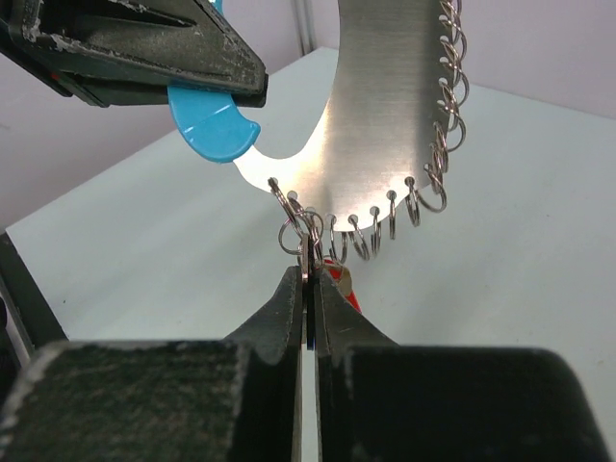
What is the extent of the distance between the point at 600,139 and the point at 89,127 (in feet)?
2.555

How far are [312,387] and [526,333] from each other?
29.5 centimetres

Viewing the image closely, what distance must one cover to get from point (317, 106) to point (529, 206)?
388mm

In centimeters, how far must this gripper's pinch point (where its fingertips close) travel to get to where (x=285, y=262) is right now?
28.7

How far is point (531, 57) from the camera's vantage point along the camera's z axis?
0.569m

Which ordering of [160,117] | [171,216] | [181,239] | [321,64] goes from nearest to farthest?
[181,239], [171,216], [160,117], [321,64]

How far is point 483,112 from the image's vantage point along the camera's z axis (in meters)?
0.591

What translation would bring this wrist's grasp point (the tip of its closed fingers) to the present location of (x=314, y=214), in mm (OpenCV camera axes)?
(2, -25, 7)

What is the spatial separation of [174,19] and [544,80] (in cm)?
61.3

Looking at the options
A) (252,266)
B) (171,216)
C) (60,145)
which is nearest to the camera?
(252,266)

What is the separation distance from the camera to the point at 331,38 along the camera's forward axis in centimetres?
82.0

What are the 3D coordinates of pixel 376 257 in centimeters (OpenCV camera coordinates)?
(7.2, 2.7, 42.1)

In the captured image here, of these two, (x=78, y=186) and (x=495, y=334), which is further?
(x=78, y=186)

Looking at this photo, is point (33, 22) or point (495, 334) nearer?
point (33, 22)

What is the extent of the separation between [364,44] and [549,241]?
35.3cm

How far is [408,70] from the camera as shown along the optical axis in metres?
0.156

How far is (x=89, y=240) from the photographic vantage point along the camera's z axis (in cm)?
51.3

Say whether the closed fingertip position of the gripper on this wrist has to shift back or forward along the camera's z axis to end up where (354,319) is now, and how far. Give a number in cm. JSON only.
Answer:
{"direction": "back", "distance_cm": 5.7}

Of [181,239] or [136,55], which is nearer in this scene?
[136,55]

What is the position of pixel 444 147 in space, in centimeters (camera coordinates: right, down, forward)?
(5.6, -3.6, 15.8)

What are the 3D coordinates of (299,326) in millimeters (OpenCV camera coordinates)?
(-3, 22, 89)

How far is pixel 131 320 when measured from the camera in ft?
1.344

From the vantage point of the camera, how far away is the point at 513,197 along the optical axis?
1.494 ft

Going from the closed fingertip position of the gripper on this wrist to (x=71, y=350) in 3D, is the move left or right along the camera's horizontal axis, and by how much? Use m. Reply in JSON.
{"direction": "left", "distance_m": 0.021}

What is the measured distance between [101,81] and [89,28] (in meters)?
0.023

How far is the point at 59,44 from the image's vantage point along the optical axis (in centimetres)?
13.7

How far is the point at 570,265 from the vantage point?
0.380 meters
